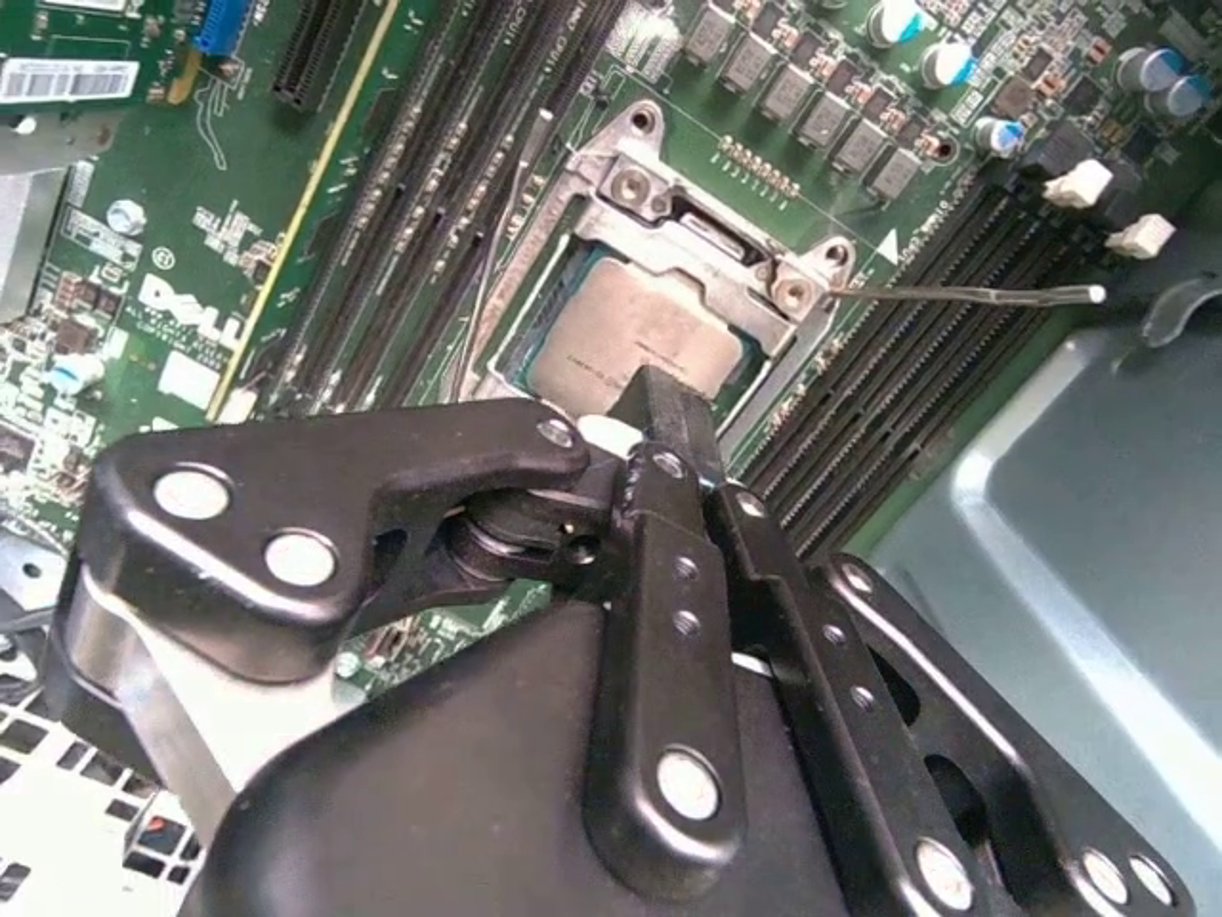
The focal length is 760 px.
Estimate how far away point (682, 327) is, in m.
0.186
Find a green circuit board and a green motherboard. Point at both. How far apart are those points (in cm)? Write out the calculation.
Green circuit board: at (243, 182), depth ≈ 17.9 cm
Green motherboard: at (354, 205), depth ≈ 17.5 cm
Gap across the image ≈ 2.9 cm
Depth gap = 17.9 − 17.5 = 0.4 cm
Total distance = √(gap across the image² + depth gap²) = √(2.9² + 0.4²) = 2.9 cm
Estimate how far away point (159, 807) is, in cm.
24.8
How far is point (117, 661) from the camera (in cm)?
6.8
